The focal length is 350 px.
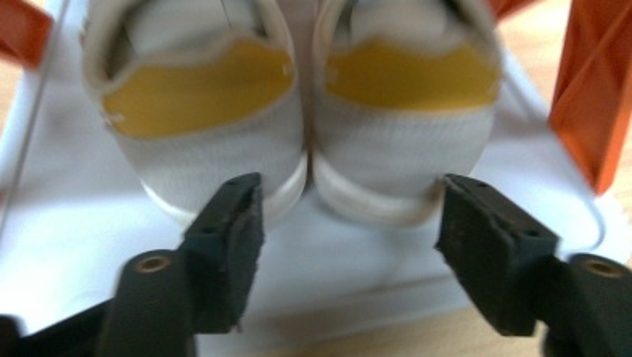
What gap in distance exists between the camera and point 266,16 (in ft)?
0.33

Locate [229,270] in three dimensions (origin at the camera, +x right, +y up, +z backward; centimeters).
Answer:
(-1.7, -1.8, -6.8)

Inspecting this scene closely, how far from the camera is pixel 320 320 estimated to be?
4.64 inches

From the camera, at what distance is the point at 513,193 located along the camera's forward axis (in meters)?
0.14

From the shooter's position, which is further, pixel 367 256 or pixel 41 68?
pixel 41 68

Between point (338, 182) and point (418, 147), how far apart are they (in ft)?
0.10

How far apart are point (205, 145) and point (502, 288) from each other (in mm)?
77

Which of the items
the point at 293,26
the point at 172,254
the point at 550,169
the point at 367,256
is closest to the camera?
the point at 172,254

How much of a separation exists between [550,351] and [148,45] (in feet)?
0.40

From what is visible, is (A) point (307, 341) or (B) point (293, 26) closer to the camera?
(A) point (307, 341)

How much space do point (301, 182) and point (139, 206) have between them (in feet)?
0.22

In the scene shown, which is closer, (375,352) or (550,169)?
(375,352)

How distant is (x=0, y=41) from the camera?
14.4cm

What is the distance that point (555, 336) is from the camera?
6.4 centimetres

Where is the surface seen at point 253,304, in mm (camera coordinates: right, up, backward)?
(-21, -43, -117)

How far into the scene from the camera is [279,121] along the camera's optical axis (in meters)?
0.10

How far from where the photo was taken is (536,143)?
15.6 cm

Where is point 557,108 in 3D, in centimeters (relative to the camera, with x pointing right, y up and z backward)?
(10.7, 3.1, -15.3)

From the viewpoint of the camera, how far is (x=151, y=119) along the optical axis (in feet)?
0.28

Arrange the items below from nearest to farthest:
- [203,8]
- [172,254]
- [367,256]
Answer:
[172,254] → [203,8] → [367,256]

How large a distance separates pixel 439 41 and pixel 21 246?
0.15 m

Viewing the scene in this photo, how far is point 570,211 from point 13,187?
21.9 centimetres

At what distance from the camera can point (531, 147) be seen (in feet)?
0.51
